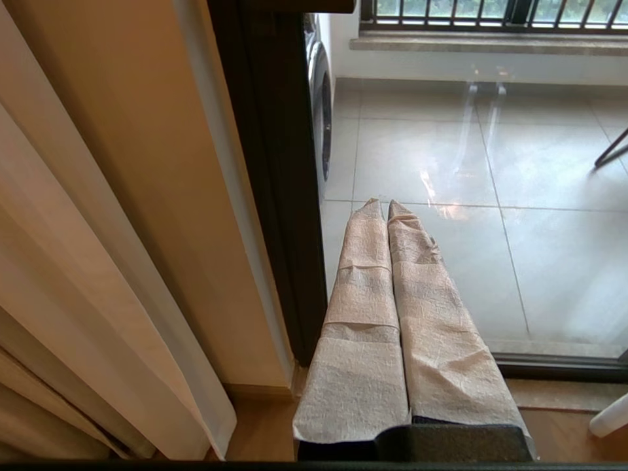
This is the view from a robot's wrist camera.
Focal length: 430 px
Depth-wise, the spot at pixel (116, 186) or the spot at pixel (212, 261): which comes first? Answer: The spot at pixel (116, 186) is nearer.
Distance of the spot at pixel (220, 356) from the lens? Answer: Approximately 1.051m.
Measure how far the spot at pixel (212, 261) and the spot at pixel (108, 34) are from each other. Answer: The distance is about 0.390m.
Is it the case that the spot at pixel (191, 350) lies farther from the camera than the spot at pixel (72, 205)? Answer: yes
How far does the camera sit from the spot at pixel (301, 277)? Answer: 0.933m or so.
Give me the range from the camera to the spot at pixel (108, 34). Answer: I'd estimate 0.469m.
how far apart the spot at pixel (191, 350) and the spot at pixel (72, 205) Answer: 0.440m or so.
